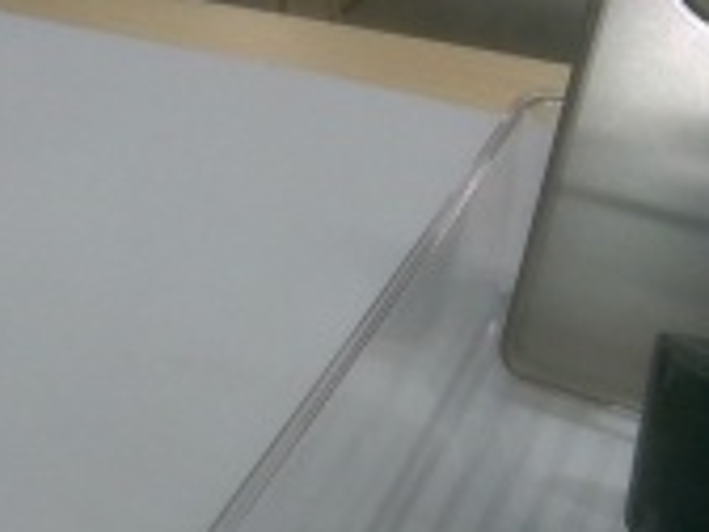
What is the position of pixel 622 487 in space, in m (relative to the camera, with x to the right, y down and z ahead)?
(0.069, 0.058, 0.252)

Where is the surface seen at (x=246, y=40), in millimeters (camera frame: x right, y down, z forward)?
(-63, -129, 531)

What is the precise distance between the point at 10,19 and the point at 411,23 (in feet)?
5.297

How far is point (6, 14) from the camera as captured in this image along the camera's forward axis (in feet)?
1.686

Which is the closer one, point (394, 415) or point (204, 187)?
point (394, 415)

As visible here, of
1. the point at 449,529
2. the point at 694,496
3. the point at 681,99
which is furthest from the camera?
the point at 681,99

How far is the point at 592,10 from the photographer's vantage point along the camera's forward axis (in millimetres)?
265

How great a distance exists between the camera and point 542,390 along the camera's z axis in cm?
27.4

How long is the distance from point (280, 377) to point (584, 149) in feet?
0.356

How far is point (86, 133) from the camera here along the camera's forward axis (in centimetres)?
40.8

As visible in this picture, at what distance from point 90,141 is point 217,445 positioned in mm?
194

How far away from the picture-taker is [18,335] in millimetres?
298

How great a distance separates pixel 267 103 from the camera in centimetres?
42.6

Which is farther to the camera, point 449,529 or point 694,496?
point 449,529

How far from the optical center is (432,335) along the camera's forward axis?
29.4 centimetres

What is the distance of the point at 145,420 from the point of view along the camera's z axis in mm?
267

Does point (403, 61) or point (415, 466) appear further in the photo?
point (403, 61)

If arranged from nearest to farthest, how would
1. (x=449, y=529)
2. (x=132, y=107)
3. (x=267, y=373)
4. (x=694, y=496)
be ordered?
(x=694, y=496), (x=449, y=529), (x=267, y=373), (x=132, y=107)

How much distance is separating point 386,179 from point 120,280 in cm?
11.5

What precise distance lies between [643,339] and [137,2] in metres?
0.425

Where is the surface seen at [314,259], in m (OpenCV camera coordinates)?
(-0.016, -0.002, 0.331)

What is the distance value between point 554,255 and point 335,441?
0.082 metres

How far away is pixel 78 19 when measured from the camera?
0.556 meters
